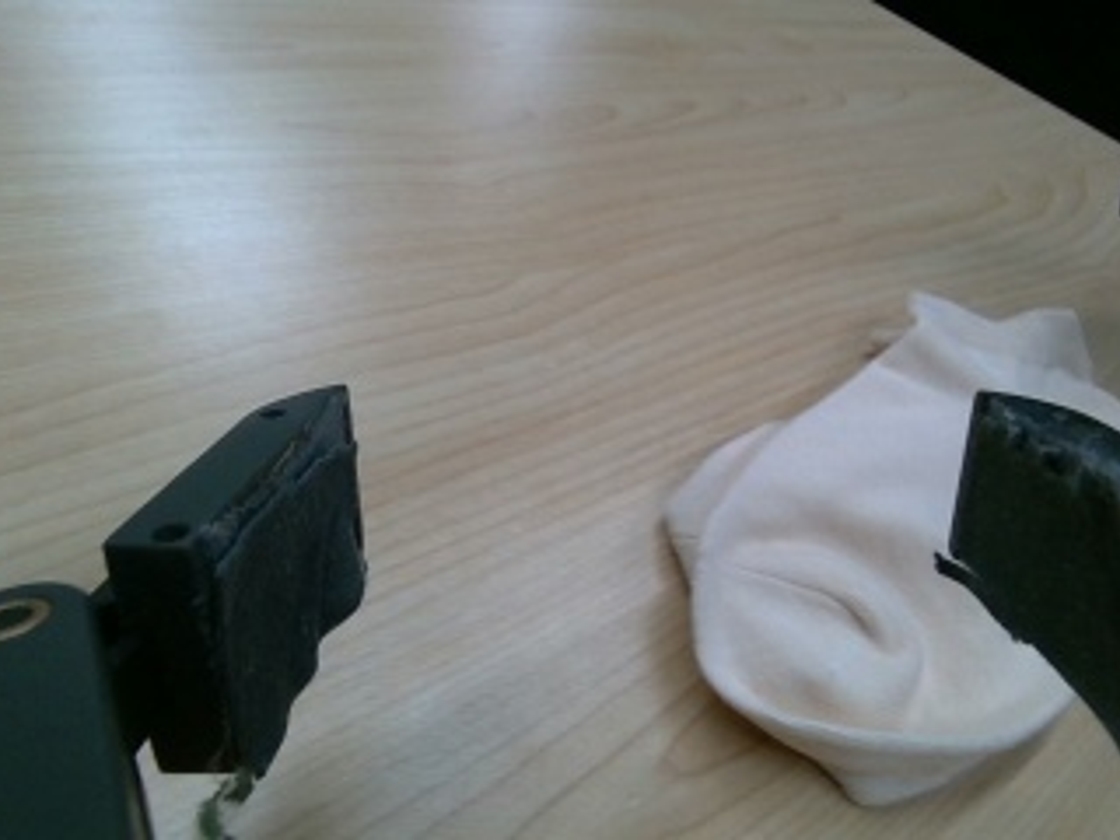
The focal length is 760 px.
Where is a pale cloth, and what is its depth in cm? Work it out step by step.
Location: (862, 656)
Edges: (820, 407), (1055, 711)
Size in pixels = sqrt((1055 - 820)^2 + (711 - 407)^2) = 384 px
True size: about 8.1 cm
Distance = focal length * true size / size in pixels = 760 * 8.1 / 384 = 16.0 cm
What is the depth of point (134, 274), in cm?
18.4
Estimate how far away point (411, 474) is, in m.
0.16
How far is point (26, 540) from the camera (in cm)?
13.2
